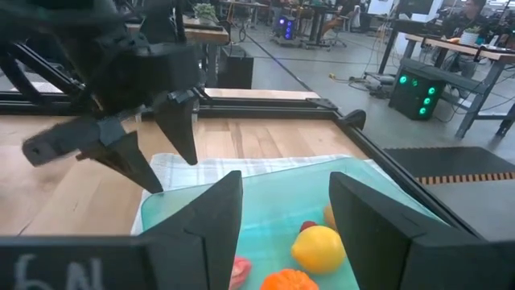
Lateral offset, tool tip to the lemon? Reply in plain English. Best guess: 48 mm to the right.
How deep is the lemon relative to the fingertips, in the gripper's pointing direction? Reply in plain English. Around 96 mm forward.
